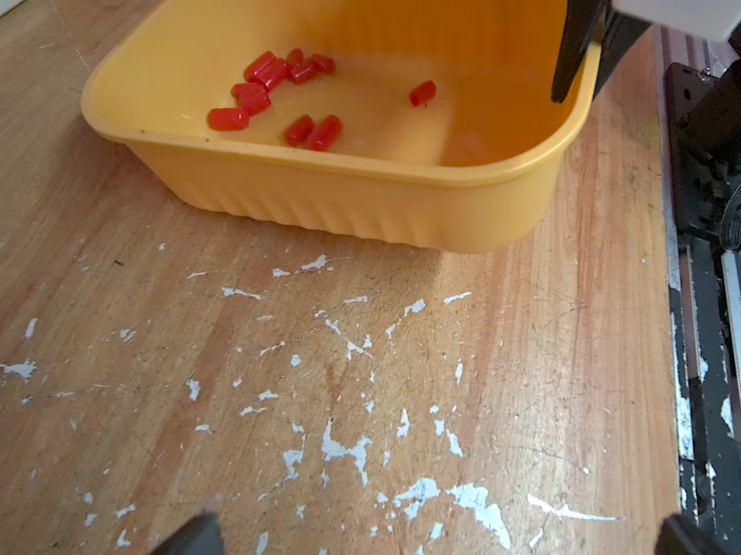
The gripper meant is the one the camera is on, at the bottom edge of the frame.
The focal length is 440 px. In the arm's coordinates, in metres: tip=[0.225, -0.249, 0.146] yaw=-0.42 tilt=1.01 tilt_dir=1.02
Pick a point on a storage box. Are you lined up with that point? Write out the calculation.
Storage box: pixel (441, 175)
Going straight down, the gripper lands at: (379, 546)
Offset right in the picture: about 0.008 m
Offset up in the picture: about 0.120 m
Picture right, in the arm's axes = (cos(yaw), sin(yaw)) = (cos(-0.42), sin(-0.42)) = (0.913, -0.408)
Picture up, in the arm's axes = (-sin(yaw), cos(yaw)) = (0.408, 0.913)
Move = offset right * picture right + offset up * picture up = 0.008 * (0.913, -0.408) + 0.120 * (0.408, 0.913) = (0.056, 0.106) m
Goal = tip + move = (0.225, -0.249) + (0.056, 0.106) = (0.281, -0.143) m
Distance to move = sqrt(0.056^2 + 0.106^2) = 0.120 m
Lined up (within 0.02 m)? 0.120 >= 0.02, so no
